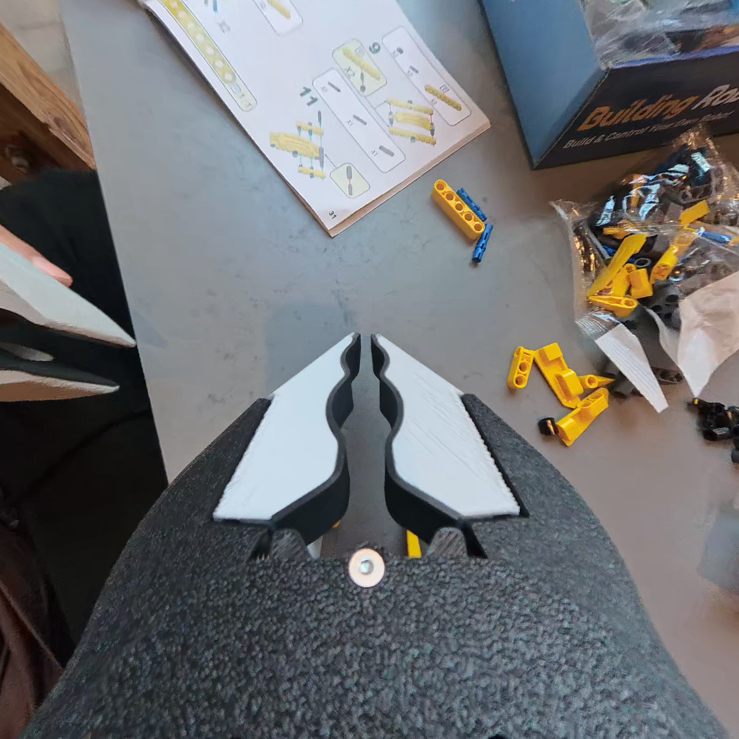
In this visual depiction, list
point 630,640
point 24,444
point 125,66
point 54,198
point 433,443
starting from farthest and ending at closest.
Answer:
point 54,198 → point 24,444 → point 125,66 → point 433,443 → point 630,640

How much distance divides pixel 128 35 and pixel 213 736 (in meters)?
0.309

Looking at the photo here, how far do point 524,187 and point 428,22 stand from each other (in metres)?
0.125

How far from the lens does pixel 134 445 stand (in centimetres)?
24.2

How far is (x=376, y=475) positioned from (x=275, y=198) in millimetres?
166

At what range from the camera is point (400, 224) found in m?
0.183

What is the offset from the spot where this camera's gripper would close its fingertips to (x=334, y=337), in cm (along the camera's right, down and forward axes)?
(-1.9, -0.4, 1.9)

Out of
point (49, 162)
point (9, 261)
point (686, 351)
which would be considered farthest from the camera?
point (49, 162)

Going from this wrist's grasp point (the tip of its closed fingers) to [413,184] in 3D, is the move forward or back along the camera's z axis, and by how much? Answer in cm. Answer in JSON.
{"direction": "forward", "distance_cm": 3.4}

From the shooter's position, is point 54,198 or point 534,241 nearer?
point 534,241

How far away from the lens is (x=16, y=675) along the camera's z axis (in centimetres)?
19.7

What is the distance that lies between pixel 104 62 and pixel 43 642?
0.360 metres

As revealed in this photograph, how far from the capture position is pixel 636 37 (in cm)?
13.6

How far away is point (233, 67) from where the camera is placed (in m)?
0.178

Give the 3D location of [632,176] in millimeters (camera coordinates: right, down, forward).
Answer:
(156, -114, 184)

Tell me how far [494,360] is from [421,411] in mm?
104

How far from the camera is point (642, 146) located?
0.643 feet

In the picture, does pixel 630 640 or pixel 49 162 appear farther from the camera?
pixel 49 162

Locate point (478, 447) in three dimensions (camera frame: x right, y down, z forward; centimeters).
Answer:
(2.8, 2.0, 7.9)

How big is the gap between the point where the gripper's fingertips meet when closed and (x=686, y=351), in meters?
0.159

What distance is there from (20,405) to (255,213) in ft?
0.759

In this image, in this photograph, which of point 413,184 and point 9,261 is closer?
point 9,261

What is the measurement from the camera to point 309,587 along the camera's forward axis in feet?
0.161

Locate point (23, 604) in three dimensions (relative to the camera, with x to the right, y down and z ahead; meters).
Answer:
(-0.222, 0.151, 0.199)

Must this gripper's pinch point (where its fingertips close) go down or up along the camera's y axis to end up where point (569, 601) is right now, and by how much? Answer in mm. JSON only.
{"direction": "down", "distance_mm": 52}

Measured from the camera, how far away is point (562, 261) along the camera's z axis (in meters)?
0.188

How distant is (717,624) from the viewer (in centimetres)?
16.6
